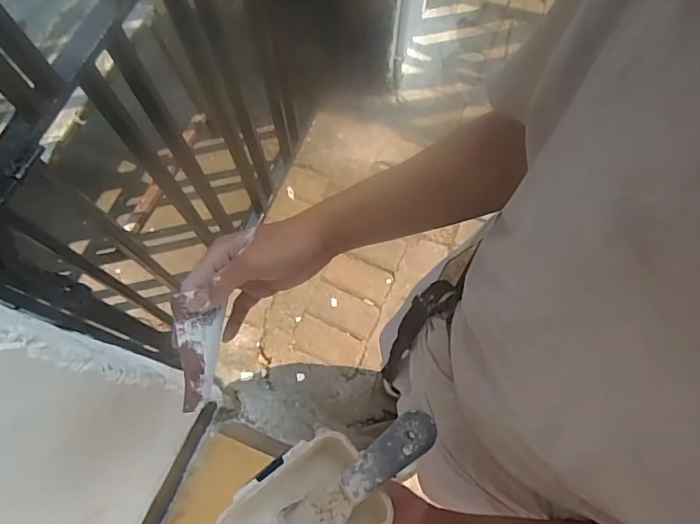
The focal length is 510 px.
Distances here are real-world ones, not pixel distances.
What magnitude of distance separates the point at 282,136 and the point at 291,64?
0.261 metres

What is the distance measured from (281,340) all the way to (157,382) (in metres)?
0.716

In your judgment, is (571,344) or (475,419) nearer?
(571,344)

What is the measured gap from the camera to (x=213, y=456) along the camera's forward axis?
1162mm

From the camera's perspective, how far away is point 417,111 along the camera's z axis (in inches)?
66.72

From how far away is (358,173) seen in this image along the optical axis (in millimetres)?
1653

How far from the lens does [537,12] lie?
1.716 m

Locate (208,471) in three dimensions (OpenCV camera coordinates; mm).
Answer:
(-310, 460, 1154)

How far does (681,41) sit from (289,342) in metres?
1.354

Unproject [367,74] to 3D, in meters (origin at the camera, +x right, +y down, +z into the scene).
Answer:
(0.057, -0.579, 1.545)

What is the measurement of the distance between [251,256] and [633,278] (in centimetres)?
28.7

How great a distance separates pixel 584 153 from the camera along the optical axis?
27.2cm

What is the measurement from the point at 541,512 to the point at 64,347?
0.487m

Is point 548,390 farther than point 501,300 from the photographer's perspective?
No

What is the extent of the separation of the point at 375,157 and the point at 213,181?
1.736 feet

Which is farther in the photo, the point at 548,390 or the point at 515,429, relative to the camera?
the point at 515,429

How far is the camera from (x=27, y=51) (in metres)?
0.559

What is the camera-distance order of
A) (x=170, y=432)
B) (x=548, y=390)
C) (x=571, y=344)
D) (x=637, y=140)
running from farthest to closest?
(x=170, y=432), (x=548, y=390), (x=571, y=344), (x=637, y=140)

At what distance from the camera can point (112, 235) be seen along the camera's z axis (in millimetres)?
1493

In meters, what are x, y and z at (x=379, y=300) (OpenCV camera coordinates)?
(0.089, 0.109, 1.494)

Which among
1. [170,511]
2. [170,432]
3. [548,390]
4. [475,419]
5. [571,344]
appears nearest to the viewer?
[571,344]

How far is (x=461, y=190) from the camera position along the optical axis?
47.0cm

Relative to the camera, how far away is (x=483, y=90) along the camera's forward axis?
167.6cm
